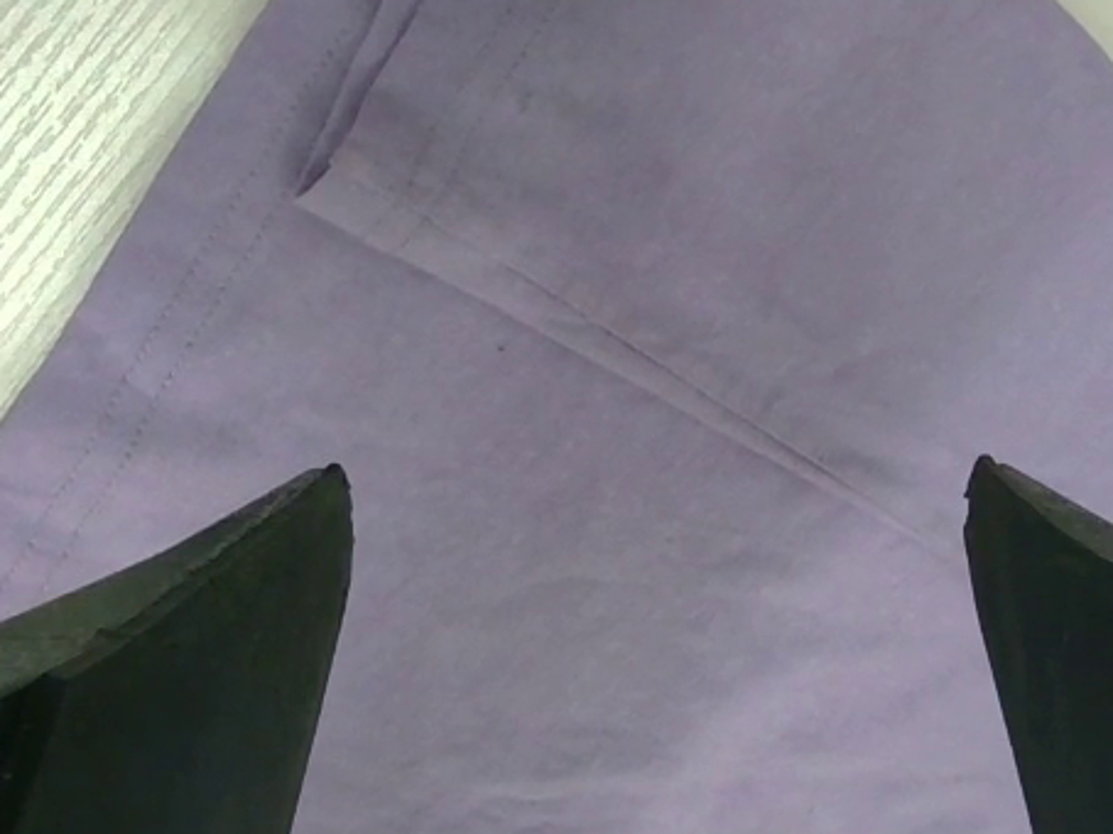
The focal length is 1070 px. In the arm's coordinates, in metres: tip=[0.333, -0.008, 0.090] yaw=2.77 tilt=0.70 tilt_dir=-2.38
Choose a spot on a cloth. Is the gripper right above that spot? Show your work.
Cloth: at (660, 732)
Going straight down, the gripper lands at: (536, 360)
Error right in the picture: about 0.029 m
Error up in the picture: about -0.098 m
Picture right, in the arm's axes = (cos(yaw), sin(yaw)) = (cos(2.77), sin(2.77)) = (-0.932, 0.363)
Picture up, in the arm's axes = (-sin(yaw), cos(yaw)) = (-0.363, -0.932)
Move = error right * picture right + error up * picture up = 0.029 * (-0.932, 0.363) + (-0.098) * (-0.363, -0.932) = (0.009, 0.102) m
Target = tip + move = (0.333, -0.008) + (0.009, 0.102) = (0.342, 0.094) m
Distance to move = sqrt(0.009^2 + 0.102^2) = 0.102 m
Lined up (within 0.02 m)? 0.102 >= 0.02, so no
